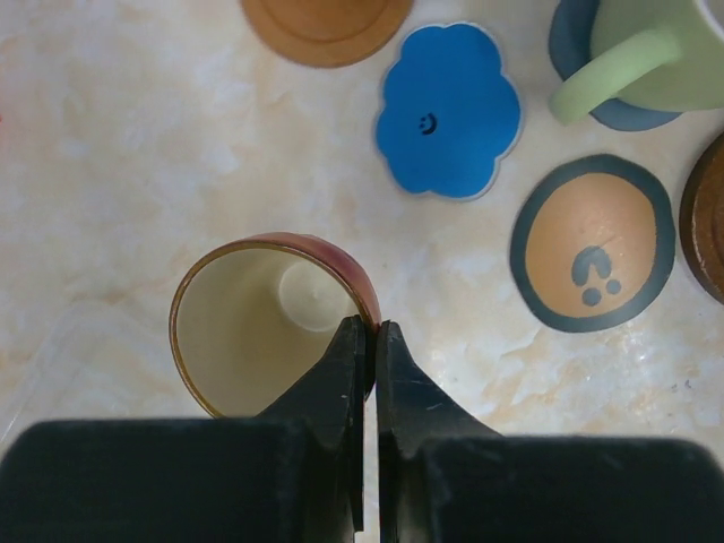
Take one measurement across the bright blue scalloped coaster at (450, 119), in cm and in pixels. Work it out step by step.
Real span ≈ 7.0 cm
Edge pixels: (383, 102), (521, 118)
Span in the image = √((521 − 383)² + (118 − 102)²) = 139 px
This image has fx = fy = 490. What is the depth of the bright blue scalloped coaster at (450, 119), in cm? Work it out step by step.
Depth = focal length × real span / span in the image = 490 × 7.0 / 139 = 24.7 cm
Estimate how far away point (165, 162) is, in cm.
26.1
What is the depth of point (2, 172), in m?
0.267
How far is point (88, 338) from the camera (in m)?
0.276
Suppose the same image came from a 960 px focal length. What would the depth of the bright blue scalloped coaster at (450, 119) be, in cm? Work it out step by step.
Depth = focal length × real span / span in the image = 960 × 7.0 / 139 = 48.3 cm
